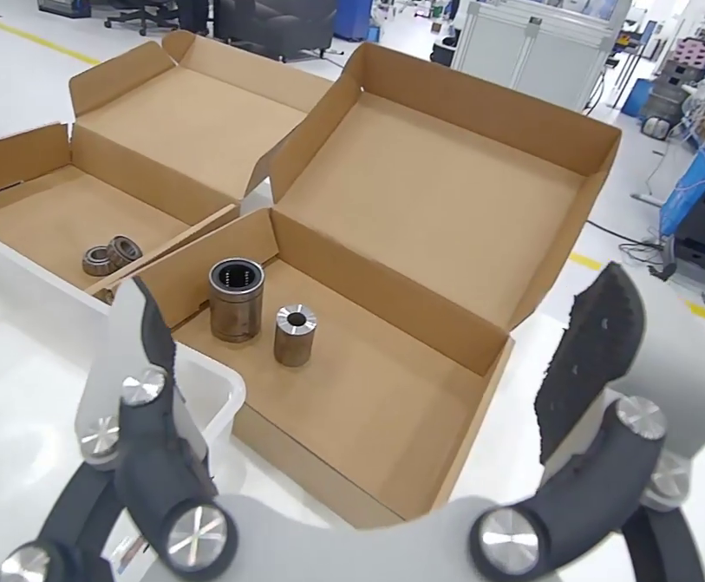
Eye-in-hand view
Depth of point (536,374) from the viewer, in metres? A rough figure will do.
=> Roughly 0.46 m.
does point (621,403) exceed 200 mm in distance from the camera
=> No.
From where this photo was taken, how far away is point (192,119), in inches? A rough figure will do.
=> The depth is 23 in.
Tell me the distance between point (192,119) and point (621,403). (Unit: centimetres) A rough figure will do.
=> Somewhere around 65 cm.
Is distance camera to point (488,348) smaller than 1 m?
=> Yes.
